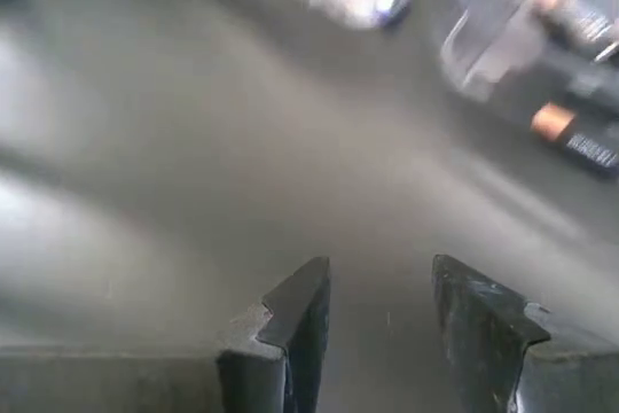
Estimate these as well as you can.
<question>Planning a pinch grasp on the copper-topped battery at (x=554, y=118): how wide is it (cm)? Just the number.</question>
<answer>1.4</answer>
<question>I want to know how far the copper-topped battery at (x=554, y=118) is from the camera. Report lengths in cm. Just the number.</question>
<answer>17.5</answer>
